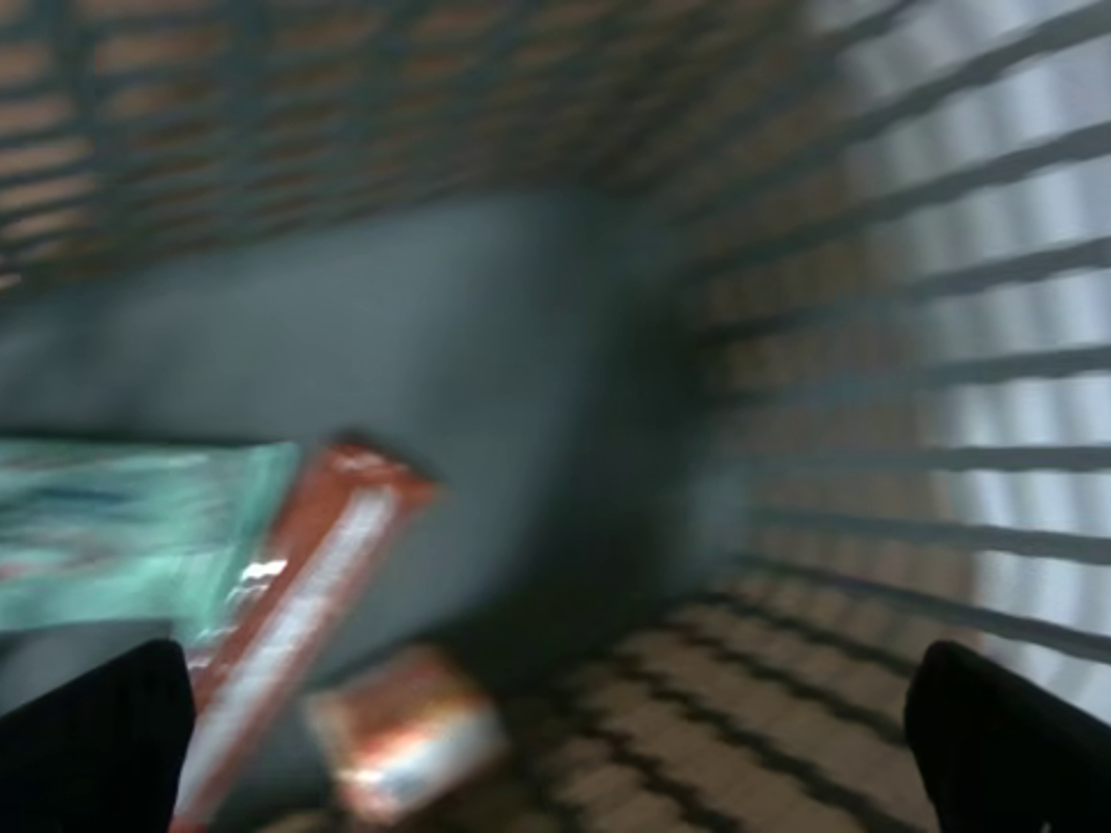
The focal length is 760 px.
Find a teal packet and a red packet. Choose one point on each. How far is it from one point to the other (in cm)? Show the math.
Teal packet: pixel (59, 533), depth: about 29.9 cm
Red packet: pixel (357, 496), depth: about 35.3 cm
Difference across the image: about 10.7 cm
Depth difference = 35.3 - 29.9 = 5.4 cm
Distance = sqrt(difference across the image^2 + depth difference^2) = sqrt(10.7^2 + 5.4^2) = 12.0 cm
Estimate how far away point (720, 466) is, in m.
0.415
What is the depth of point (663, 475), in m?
0.433
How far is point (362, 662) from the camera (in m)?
0.348
